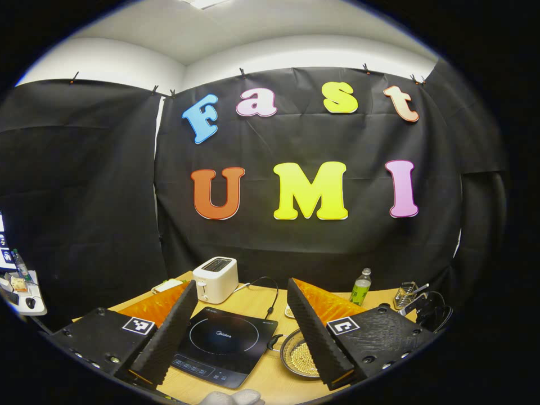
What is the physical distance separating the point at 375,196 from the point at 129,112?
4.931ft

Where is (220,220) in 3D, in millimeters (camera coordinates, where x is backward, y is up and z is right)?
(-899, -104, -253)

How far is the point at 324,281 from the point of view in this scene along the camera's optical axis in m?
0.78

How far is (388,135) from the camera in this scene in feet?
2.24

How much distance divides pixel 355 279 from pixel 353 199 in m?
0.44

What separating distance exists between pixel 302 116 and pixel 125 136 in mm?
1027

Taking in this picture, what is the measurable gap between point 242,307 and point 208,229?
500 millimetres

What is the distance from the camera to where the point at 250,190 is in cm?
85.4

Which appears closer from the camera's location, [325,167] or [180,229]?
[325,167]

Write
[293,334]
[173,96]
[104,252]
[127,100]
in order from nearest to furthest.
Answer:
[293,334] → [104,252] → [127,100] → [173,96]

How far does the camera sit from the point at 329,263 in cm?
77.5

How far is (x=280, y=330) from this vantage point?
449mm

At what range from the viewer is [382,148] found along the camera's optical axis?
69.7 cm

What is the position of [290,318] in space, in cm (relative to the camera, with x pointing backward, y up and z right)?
(-51.7, -46.4, 8.9)

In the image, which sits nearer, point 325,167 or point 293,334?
point 293,334

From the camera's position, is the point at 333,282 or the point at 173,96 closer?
the point at 333,282

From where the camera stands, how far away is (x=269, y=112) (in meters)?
0.81

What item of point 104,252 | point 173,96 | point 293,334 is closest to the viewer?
point 293,334

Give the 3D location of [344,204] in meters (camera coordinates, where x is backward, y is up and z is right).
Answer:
(-0.759, -0.009, 0.335)

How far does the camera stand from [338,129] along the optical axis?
2.435 feet

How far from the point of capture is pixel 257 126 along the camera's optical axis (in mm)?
830

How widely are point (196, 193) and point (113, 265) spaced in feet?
2.31

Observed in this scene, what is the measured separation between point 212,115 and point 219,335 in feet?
3.75
